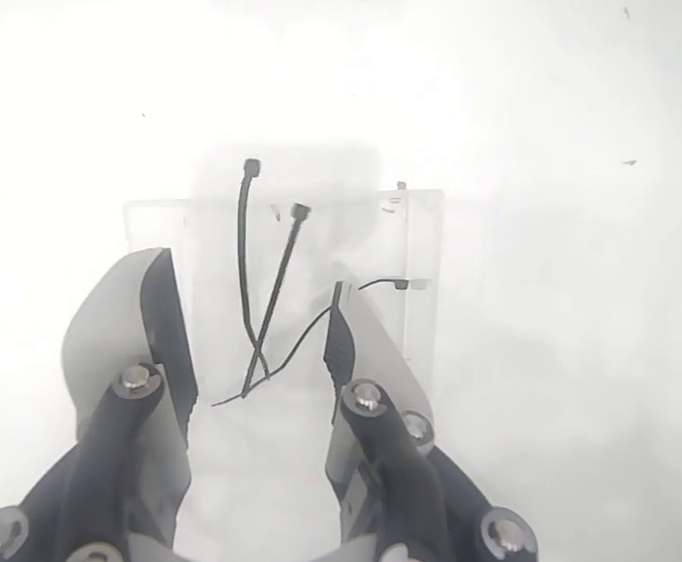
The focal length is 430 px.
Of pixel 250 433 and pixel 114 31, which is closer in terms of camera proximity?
pixel 114 31

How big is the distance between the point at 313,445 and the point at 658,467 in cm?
13.5

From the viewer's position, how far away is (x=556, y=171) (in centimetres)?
15.8

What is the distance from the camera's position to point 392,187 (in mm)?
159

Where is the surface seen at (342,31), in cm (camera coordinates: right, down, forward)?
(0.0, -8.5, 15.0)

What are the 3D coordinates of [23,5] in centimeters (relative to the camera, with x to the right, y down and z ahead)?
(-12.2, -10.9, 14.5)

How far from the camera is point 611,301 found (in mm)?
167

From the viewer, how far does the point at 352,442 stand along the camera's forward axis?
86 mm

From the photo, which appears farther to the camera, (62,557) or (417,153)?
(417,153)

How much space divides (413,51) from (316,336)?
107mm

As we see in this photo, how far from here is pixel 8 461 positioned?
18.5cm

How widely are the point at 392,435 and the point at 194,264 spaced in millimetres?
111

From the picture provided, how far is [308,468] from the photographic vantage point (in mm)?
182

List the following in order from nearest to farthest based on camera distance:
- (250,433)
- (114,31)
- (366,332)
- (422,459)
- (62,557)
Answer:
(62,557) → (422,459) → (366,332) → (114,31) → (250,433)

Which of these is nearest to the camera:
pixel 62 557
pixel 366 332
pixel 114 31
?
pixel 62 557

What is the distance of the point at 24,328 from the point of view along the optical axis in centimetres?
17.1

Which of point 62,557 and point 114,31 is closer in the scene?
point 62,557

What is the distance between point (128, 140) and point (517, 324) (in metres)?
0.163

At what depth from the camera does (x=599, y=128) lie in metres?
0.156

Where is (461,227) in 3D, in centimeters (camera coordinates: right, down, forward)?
(4.2, -1.9, 16.2)

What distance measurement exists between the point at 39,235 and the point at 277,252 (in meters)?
0.105

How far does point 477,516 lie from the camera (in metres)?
0.078

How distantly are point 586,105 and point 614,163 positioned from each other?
0.021 metres
